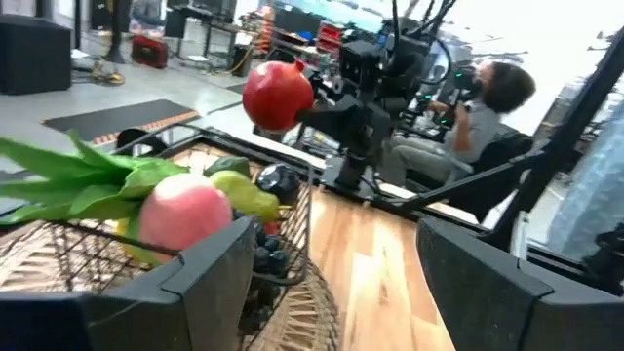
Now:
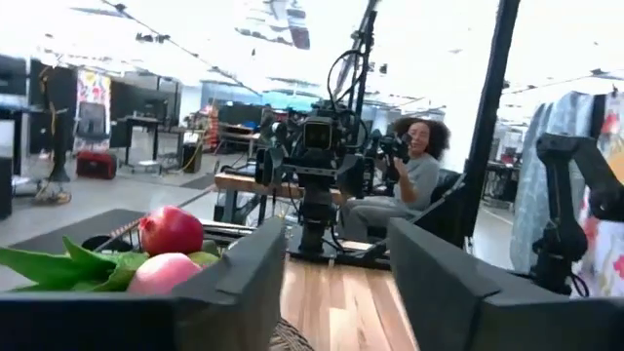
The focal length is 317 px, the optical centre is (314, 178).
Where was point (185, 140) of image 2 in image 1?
[237, 41]
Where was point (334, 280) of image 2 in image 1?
[366, 222]
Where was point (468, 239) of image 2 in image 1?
[524, 214]
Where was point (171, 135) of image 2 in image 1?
[224, 32]
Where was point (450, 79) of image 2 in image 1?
[547, 19]
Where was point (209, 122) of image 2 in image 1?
[263, 25]
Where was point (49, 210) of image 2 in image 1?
[103, 88]
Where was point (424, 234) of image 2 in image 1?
on the gripper
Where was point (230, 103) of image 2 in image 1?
[288, 8]
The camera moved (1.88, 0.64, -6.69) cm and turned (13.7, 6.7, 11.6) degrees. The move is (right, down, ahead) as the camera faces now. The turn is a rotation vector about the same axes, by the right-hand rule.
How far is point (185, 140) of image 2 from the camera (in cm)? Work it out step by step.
Same point in image 1: (237, 41)
Lens distortion: small
Without the rotation = (237, 41) rotated by (-13.7, -6.7, -11.6) degrees = (185, 141)
Shift in y = 141 − 140 = 1 px, too small to triangulate
Depth by eye ≈ 528.3 cm
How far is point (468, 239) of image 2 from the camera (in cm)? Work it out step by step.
Same point in image 1: (524, 214)
Lens distortion: small
Without the rotation = (524, 214) rotated by (-13.7, -6.7, -11.6) degrees = (492, 249)
Shift in x = 492 − 468 = 24 px
Pixels from centre = 492 − 314 = 178 px
Depth = (focal length × move right − pixels from centre × move ahead) ÷ shift = (317 × 1.88 − 178 × (-6.69)) ÷ 24 = (595.96 − (-1190.82)) ÷ 24 = 1786.78 ÷ 24 = 74.4 cm
